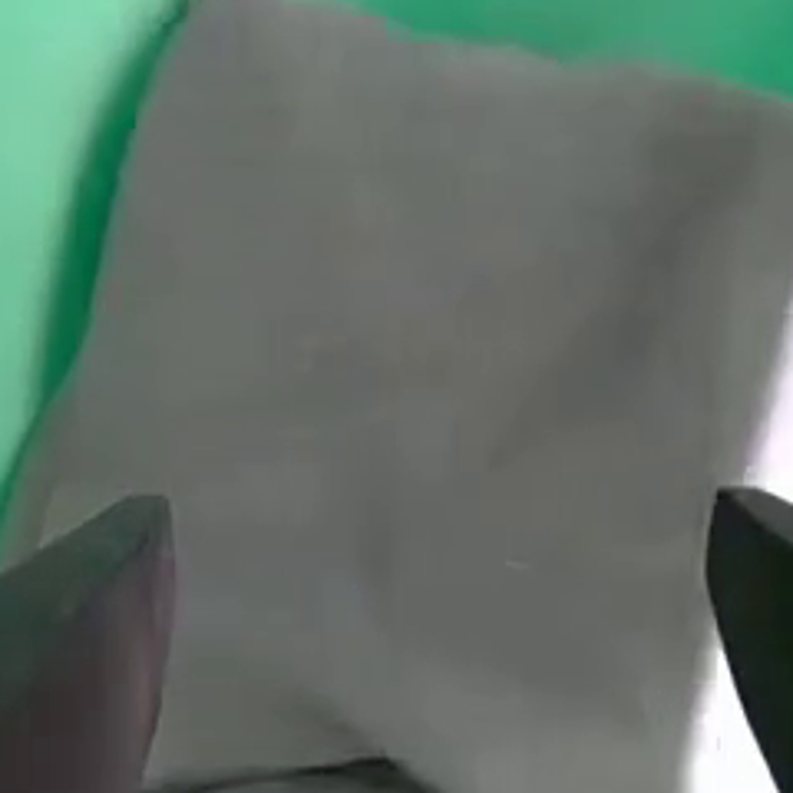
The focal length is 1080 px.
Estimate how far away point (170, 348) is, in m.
0.27
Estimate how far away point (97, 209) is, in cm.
28.6
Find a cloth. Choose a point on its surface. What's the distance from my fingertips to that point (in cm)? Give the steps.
Where the fingertips would meet: at (448, 566), depth ≈ 10.9 cm
Cloth: at (460, 242), depth ≈ 26.3 cm
Ahead = object depth − fingertip depth = 26.3 − 10.9 = 15.4 cm
Right of the fingertips ≈ 1.8 cm
Down from the fingertips ≈ -5.3 cm
Straight-line distance = √(ahead² + right² + down²) = √(15.4² + 1.8² + (-5.3)²) = 16.4 cm
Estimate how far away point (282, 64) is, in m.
0.27
